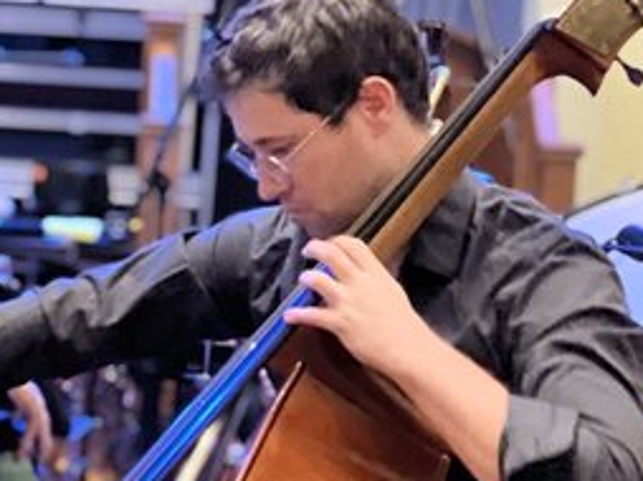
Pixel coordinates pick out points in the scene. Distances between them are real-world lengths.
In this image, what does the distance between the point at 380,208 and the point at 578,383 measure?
26cm

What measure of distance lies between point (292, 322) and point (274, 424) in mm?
109

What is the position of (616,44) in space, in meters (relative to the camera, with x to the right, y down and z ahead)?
(0.30, -0.20, 2.20)

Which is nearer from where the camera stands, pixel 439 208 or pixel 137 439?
pixel 439 208

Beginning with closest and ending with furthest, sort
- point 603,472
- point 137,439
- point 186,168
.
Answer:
point 603,472, point 137,439, point 186,168

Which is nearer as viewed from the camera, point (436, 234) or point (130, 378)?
point (436, 234)

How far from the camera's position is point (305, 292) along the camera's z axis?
2.15 metres

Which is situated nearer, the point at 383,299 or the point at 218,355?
the point at 383,299

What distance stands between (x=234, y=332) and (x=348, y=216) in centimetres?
35

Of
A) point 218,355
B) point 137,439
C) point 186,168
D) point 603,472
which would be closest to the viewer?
point 603,472

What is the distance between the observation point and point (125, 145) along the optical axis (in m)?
8.33

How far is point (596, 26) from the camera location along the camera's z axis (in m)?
2.20

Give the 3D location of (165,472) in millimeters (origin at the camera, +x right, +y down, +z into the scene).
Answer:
(-166, 247, 2311)

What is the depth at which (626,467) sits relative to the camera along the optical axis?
6.86 feet

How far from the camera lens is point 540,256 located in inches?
90.5

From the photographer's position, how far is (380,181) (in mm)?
2354

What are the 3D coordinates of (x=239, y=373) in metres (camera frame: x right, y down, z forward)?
(-0.08, 0.13, 2.19)

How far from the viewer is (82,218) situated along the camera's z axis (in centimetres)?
613

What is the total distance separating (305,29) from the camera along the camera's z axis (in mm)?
2335

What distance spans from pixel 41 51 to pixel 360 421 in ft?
20.6

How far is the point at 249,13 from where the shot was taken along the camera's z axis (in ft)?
7.84

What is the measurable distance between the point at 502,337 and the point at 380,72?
1.03 ft

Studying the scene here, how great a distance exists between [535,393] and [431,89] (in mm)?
459
